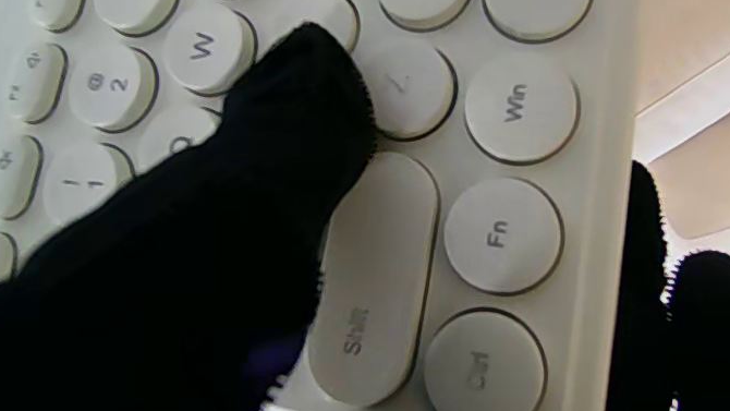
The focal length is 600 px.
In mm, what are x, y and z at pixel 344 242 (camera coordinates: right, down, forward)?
(-3, 6, 97)

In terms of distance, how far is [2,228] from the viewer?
0.411ft

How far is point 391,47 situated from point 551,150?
0.03m

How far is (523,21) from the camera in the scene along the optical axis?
0.10 meters

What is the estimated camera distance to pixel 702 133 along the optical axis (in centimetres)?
42.2

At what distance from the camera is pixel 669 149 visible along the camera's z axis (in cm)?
42.8

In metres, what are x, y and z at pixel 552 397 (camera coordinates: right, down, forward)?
(0.027, 0.027, 0.084)

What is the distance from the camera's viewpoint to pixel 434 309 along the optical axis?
92 millimetres

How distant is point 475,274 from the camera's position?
0.09 metres

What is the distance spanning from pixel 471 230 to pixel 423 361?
21 mm

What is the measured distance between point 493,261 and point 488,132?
0.02 metres

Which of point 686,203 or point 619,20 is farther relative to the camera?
point 686,203

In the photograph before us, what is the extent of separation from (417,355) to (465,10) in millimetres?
58

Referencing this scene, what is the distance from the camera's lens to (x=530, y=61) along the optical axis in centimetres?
9.4

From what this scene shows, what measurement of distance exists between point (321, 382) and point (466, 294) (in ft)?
0.09

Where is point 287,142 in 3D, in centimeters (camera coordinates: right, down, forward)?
(-1.0, -0.8, 7.9)

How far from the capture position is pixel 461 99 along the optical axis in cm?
9.8

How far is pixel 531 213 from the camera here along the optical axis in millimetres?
89
